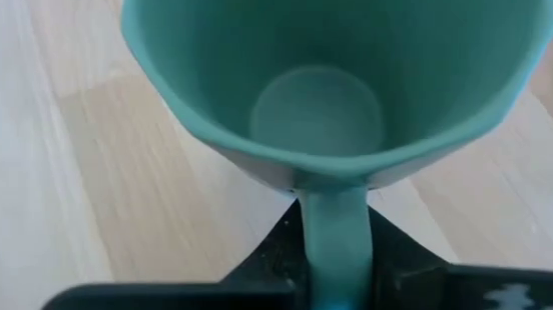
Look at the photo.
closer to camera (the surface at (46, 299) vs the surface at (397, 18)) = the surface at (397, 18)
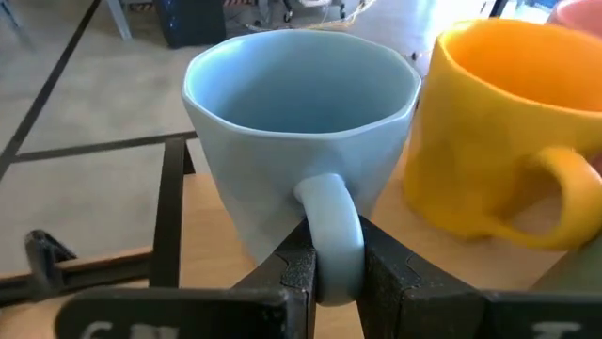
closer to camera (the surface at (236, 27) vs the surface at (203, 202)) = the surface at (203, 202)
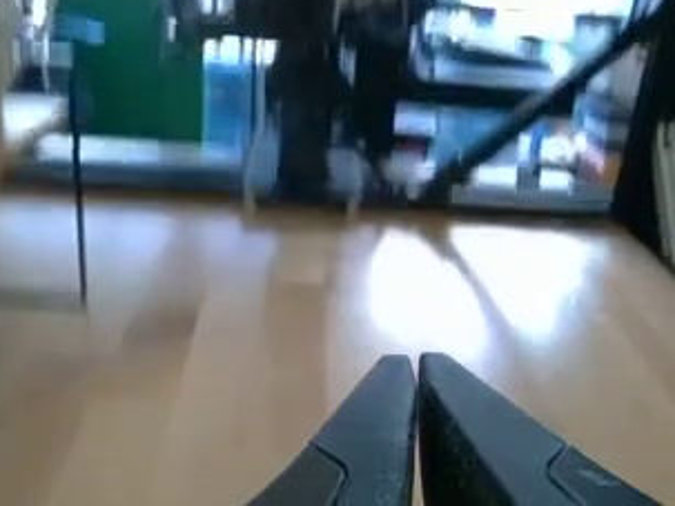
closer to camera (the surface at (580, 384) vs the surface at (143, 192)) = the surface at (580, 384)
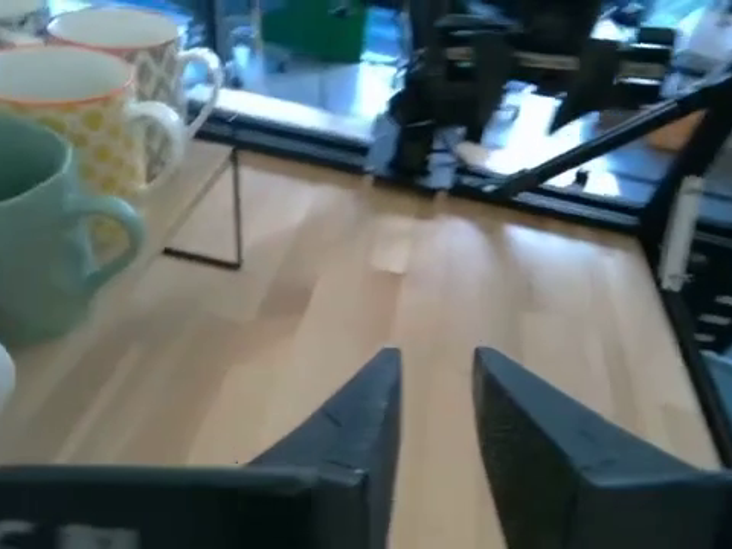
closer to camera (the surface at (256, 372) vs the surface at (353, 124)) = the surface at (256, 372)
